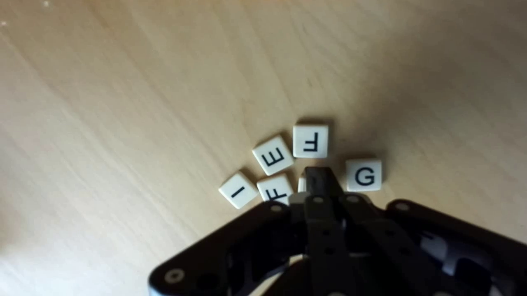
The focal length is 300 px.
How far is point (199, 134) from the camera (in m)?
0.177
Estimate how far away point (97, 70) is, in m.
0.172
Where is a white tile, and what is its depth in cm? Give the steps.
Pixel: (271, 153)
Edge pixels: (259, 163), (288, 148)
Span in the image = sqrt((288 - 259)^2 + (163 - 148)^2) = 33 px
Real span ≈ 1.9 cm
Depth = focal length * real span / span in the image = 300 * 1.9 / 33 = 17.3 cm
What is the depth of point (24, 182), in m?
0.211
